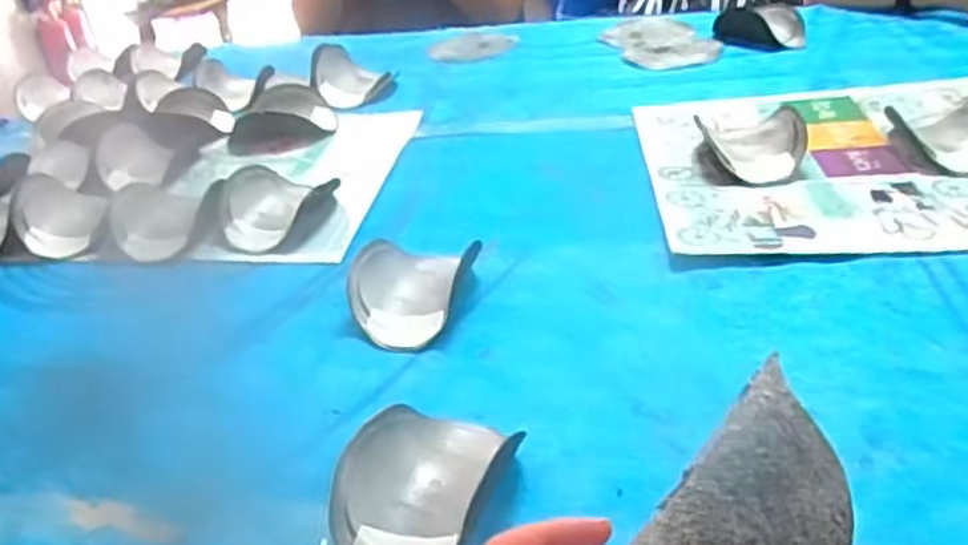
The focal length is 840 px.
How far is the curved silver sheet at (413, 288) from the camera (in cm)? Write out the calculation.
Edge pixels: (349, 268), (470, 268)
Actual size ≈ 10.5 cm
Size in the image = 470 − 349 = 121 px
Depth = focal length × actual size ÷ size in the image = 840 × 10.5 ÷ 121 = 72.9 cm
